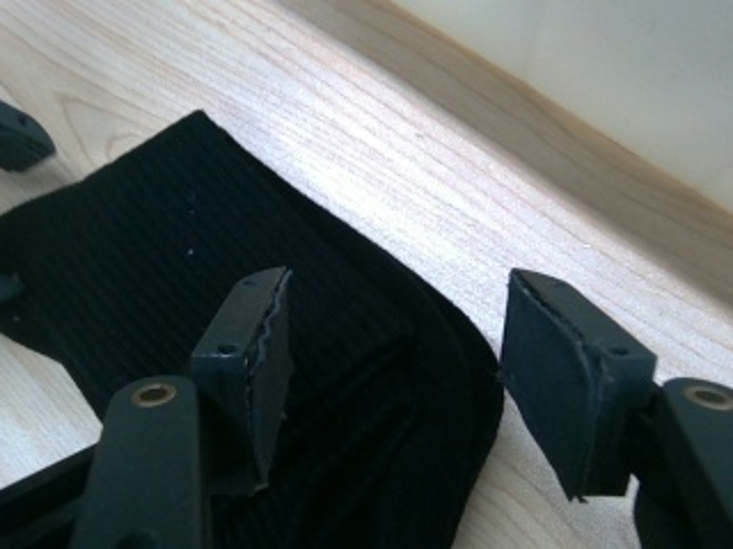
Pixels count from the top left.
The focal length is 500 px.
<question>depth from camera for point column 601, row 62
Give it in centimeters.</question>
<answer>12.1</answer>
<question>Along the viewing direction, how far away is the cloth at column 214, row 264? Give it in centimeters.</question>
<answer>14.0</answer>
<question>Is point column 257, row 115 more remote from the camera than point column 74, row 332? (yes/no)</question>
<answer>yes</answer>
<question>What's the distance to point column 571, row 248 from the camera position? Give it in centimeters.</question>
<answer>14.4</answer>
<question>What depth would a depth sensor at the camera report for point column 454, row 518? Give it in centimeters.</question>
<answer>12.3</answer>
